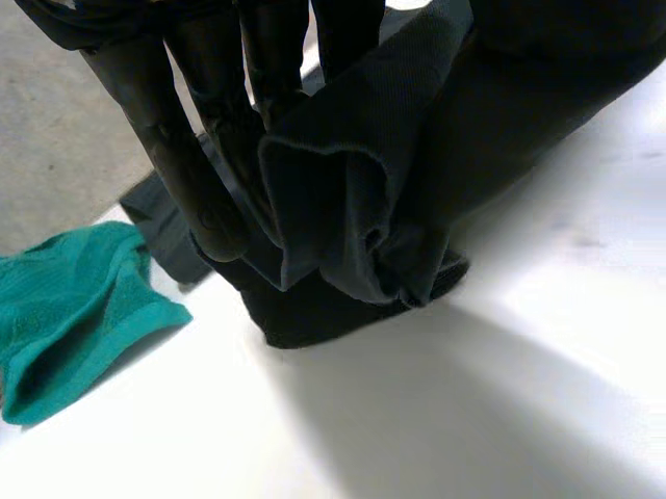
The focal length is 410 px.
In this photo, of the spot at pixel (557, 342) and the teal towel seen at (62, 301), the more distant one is the teal towel seen at (62, 301).
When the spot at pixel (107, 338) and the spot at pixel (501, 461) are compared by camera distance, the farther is the spot at pixel (107, 338).
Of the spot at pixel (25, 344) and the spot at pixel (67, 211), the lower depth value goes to the spot at pixel (25, 344).
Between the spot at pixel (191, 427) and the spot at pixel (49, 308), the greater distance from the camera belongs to the spot at pixel (49, 308).
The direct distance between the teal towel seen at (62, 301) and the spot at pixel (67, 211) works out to 38 centimetres.
